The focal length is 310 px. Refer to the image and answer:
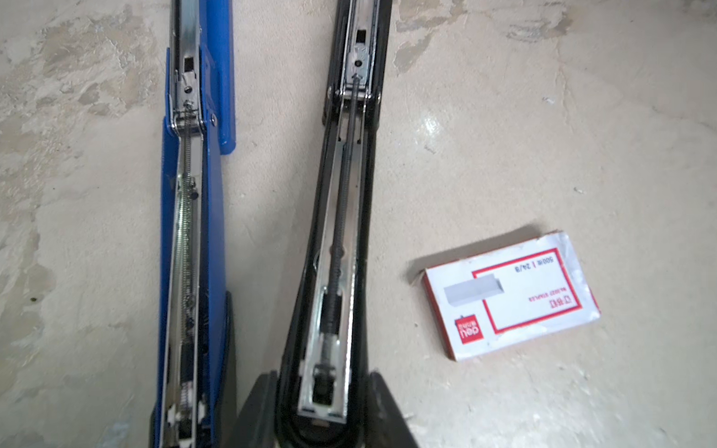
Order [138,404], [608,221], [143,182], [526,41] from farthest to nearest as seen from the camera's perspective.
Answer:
[526,41]
[608,221]
[143,182]
[138,404]

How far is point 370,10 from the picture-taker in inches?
6.96

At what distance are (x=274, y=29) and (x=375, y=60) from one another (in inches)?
3.03

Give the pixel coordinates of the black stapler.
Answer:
(342, 216)

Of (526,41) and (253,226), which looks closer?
(253,226)

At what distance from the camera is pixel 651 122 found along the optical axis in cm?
19.9

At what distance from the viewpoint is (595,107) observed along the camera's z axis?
0.20m

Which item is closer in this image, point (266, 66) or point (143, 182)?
point (143, 182)

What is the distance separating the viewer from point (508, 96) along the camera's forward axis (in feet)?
0.64

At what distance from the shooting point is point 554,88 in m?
0.20

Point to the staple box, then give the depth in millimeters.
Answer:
(511, 295), 153 millimeters

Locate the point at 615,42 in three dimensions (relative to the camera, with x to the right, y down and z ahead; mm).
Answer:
(158, -106, 213)

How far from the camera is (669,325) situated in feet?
0.55

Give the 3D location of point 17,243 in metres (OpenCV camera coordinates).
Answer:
(-0.183, 0.010, 0.141)

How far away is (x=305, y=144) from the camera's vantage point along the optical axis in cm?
17.2

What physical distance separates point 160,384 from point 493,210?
173mm

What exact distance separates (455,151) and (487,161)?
18 millimetres

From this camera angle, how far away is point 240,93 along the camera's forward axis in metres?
0.18

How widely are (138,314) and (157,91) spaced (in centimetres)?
12.3
